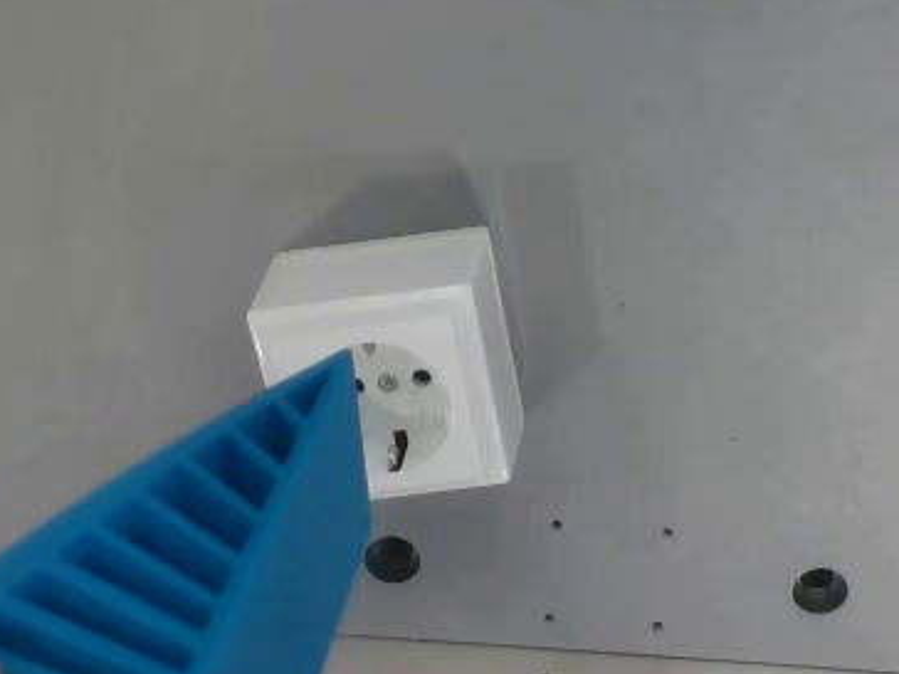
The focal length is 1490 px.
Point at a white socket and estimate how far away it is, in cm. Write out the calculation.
Position in the image: (411, 304)
Edge pixels: (370, 243), (401, 493)
Size in the image = √((401 - 370)² + (493 - 243)²) = 252 px
Real size ≈ 7.2 cm
Depth = focal length · real size / size in the image = 1490 · 7.2 / 252 = 42.6 cm
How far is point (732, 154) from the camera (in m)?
0.426
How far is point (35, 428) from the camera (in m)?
0.462
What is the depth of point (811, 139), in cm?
42.4
